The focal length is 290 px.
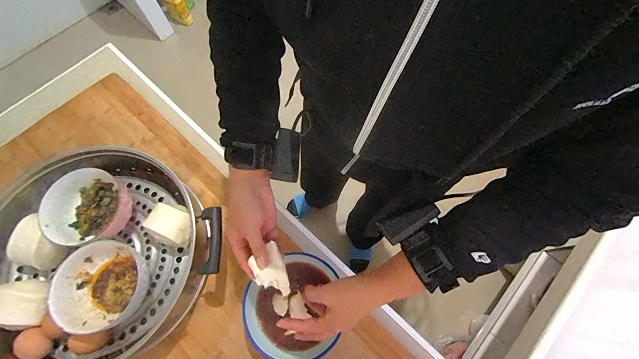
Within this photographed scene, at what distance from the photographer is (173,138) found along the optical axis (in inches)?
25.44

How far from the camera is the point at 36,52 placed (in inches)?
73.13

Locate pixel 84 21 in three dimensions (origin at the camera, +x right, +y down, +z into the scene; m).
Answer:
(-1.592, -1.075, 1.965)

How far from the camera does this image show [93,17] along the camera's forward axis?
2.00 metres

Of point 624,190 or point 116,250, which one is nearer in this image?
point 624,190

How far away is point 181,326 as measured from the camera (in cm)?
51.0

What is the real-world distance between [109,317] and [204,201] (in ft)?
0.79

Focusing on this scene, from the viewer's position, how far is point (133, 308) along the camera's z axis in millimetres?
457

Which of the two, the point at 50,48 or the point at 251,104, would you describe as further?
the point at 50,48

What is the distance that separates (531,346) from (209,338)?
580 mm

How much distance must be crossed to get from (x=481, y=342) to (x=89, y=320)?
978 millimetres

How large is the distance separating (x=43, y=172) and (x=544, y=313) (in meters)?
0.97

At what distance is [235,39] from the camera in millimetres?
361

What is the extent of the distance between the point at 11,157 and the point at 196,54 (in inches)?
61.53

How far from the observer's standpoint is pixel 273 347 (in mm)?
437

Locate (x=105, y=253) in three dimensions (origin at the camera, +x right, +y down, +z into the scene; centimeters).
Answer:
(-37.1, 12.8, 50.1)

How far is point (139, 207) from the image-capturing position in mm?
564

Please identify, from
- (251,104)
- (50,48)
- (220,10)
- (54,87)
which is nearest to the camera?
(220,10)

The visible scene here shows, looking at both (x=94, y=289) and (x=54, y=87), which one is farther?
(x=54, y=87)

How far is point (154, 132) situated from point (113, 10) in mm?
2212

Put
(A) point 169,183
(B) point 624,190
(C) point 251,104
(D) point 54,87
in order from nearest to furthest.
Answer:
1. (B) point 624,190
2. (C) point 251,104
3. (A) point 169,183
4. (D) point 54,87

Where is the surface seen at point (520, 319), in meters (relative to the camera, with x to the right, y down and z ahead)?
(0.583, 0.406, 0.839)

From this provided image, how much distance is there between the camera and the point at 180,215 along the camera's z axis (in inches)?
19.87
